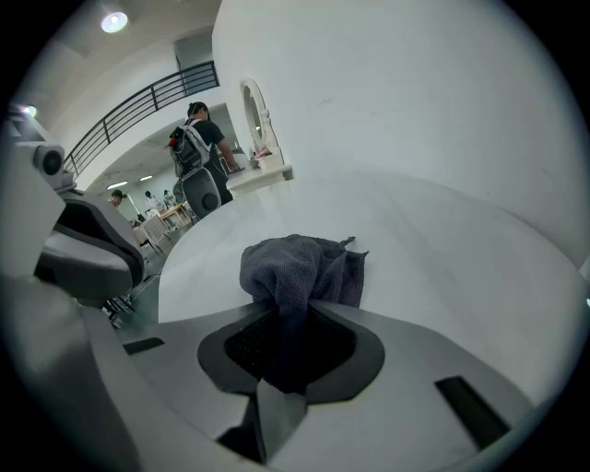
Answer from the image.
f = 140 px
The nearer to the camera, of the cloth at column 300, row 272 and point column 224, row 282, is the cloth at column 300, row 272.
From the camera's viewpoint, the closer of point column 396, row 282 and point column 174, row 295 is point column 396, row 282.
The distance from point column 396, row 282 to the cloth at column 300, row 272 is 10 centimetres.
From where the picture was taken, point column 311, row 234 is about 21 centimetres away.
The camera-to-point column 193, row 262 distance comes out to 23 centimetres.
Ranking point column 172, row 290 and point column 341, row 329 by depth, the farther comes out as point column 172, row 290.
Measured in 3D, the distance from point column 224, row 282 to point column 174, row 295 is 10 centimetres.
